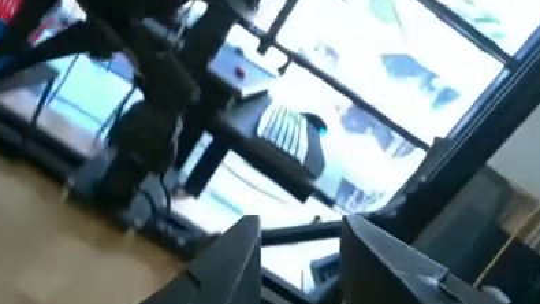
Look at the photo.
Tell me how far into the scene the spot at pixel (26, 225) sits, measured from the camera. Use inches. 20.8in
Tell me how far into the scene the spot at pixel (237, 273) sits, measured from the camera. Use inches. 2.9in
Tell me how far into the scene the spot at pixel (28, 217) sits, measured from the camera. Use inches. 21.3in
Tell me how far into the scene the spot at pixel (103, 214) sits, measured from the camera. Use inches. 24.9in
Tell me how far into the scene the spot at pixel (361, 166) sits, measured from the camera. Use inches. 138.8in
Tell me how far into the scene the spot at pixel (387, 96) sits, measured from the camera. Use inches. 133.0in
